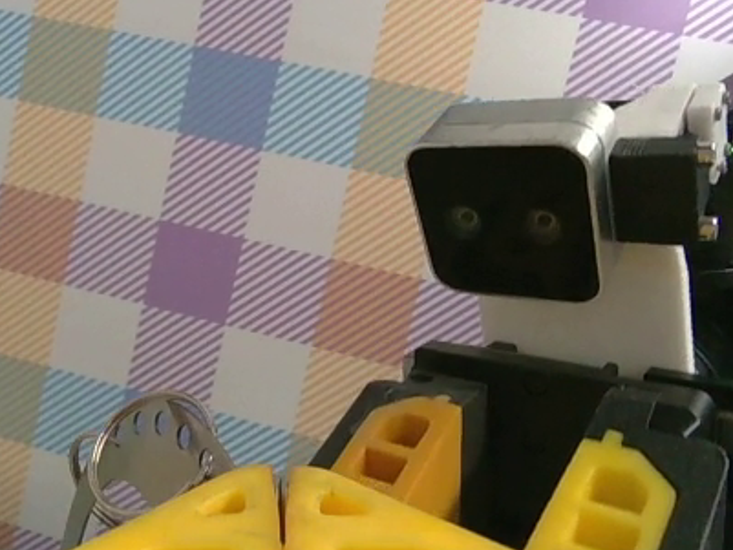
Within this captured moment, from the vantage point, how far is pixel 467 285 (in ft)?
0.60

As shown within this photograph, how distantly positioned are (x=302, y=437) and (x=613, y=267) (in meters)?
0.58

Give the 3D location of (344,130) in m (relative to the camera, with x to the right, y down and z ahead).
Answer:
(-0.022, -0.138, 0.685)

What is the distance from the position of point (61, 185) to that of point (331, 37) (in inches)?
12.27

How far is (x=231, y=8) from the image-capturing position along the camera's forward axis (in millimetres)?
678

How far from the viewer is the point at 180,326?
710 millimetres

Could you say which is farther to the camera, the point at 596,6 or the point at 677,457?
the point at 596,6

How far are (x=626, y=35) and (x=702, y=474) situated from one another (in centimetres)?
60.9

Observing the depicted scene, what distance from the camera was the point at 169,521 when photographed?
0.247ft

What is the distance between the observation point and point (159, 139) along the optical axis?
69.4 cm

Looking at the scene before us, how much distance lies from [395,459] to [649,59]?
2.014 ft

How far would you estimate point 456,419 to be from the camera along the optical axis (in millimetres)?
168

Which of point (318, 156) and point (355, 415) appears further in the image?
point (318, 156)

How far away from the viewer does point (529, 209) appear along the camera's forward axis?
0.16 metres

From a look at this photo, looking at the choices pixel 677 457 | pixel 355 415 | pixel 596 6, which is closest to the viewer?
pixel 677 457

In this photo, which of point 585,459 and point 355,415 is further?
point 355,415

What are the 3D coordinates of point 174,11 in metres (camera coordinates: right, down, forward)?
(-0.189, -0.260, 0.681)

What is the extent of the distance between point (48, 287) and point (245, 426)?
0.25m

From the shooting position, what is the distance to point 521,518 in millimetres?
190

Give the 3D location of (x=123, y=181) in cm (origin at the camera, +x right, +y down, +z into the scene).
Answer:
(-24.5, -9.4, 70.0)

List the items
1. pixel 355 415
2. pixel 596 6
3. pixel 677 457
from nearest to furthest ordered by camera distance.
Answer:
1. pixel 677 457
2. pixel 355 415
3. pixel 596 6

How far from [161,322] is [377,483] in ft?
1.94

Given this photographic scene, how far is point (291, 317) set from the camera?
0.70 m
